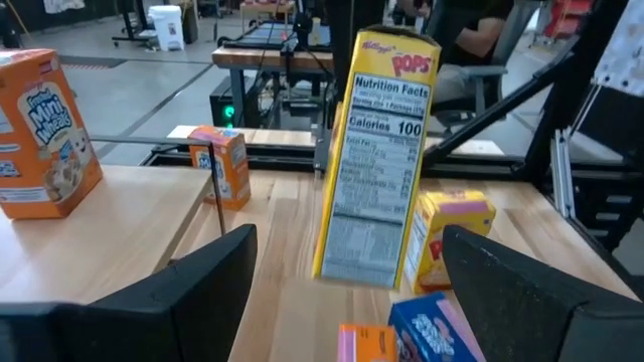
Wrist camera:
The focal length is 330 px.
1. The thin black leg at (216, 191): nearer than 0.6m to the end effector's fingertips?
Yes.
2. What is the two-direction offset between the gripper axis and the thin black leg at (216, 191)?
0.129m left and 0.075m down.
